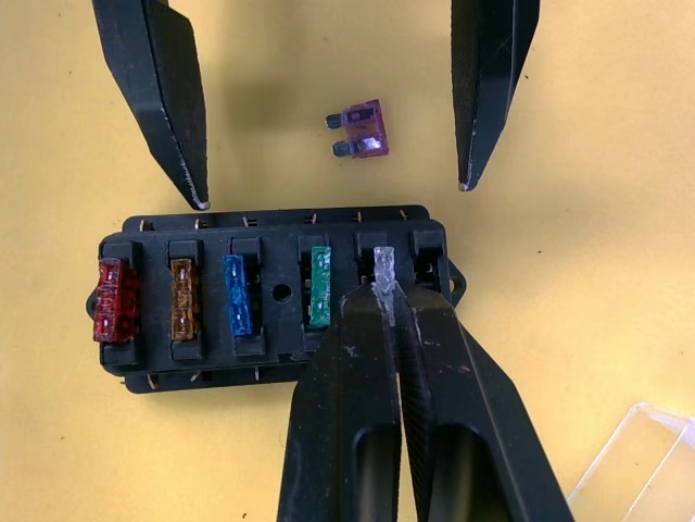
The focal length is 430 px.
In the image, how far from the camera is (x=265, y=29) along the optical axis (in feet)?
0.479

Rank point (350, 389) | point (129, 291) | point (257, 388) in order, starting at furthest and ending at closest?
1. point (257, 388)
2. point (129, 291)
3. point (350, 389)

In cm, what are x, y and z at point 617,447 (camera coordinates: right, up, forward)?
(8.8, -6.2, 13.9)

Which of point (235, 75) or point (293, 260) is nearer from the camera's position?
point (293, 260)

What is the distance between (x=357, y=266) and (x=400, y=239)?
14mm

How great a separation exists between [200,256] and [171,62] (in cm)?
4.7

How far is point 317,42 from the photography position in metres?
0.147

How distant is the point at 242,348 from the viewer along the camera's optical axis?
0.105 meters

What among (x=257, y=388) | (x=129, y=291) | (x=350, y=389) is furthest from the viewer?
(x=257, y=388)

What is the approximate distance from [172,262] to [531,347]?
11.3 centimetres

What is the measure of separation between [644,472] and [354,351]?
0.426 feet

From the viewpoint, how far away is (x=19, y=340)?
0.127m

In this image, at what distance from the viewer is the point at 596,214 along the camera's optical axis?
0.493 feet

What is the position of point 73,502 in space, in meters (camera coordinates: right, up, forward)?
(-0.079, -0.071, 0.123)

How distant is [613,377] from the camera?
0.142 meters

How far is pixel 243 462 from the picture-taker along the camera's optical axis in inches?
5.07

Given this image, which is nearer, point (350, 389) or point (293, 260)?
point (350, 389)

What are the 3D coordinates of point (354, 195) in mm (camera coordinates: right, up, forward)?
(2, 20, 143)

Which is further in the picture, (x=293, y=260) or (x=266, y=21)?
(x=266, y=21)

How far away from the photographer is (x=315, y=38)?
0.147 metres

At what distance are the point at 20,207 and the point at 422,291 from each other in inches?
4.89

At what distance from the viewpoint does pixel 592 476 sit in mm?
137

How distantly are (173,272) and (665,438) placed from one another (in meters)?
0.161
